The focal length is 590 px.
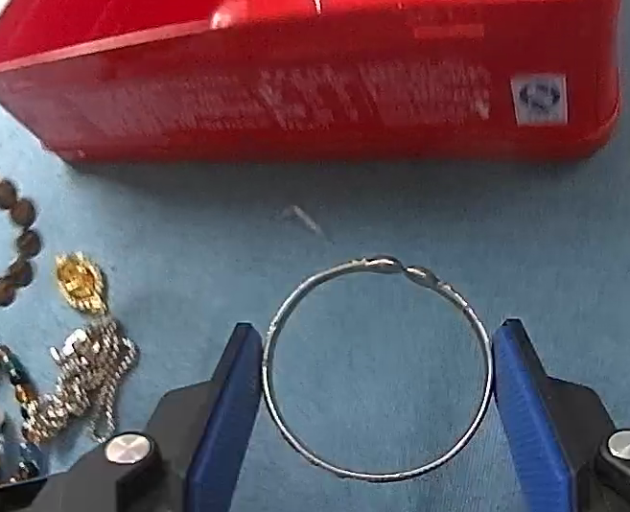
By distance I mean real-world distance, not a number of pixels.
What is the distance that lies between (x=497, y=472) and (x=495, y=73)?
0.10 m

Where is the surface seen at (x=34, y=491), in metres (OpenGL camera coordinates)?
(-0.044, -0.037, -0.079)

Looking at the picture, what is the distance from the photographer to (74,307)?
21.6cm

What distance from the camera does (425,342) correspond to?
0.16 m

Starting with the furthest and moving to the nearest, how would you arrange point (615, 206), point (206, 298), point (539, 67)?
1. point (206, 298)
2. point (615, 206)
3. point (539, 67)

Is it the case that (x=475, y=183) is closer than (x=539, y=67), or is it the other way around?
(x=539, y=67)

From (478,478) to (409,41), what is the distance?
0.11 m

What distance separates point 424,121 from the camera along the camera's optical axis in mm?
163

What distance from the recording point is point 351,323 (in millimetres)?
171

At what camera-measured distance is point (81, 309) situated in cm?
21.2

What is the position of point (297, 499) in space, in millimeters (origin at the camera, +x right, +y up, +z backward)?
(-6, -69, -156)

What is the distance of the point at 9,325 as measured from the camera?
22.7 centimetres

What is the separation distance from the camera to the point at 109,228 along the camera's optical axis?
0.739 ft

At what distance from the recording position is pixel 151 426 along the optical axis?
0.299 ft

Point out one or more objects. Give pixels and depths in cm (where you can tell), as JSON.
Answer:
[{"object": "gold charm", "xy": [80, 280], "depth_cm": 21.7}, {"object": "wire bangle", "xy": [377, 367]}]

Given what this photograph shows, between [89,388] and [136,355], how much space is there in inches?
0.91

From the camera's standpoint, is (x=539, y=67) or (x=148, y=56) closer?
(x=539, y=67)

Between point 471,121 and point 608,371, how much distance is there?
0.08 meters
